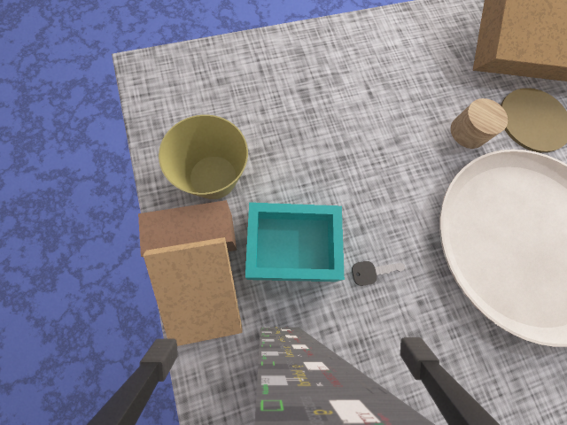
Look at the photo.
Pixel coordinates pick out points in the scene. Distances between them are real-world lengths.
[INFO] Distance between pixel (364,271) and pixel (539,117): 299 millimetres
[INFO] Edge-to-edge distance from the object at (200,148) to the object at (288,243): 21 millimetres
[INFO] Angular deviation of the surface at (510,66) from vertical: 24 deg
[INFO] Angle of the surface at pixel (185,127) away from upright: 14 deg
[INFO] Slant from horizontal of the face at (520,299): 0 deg
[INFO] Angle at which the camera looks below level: 73 deg
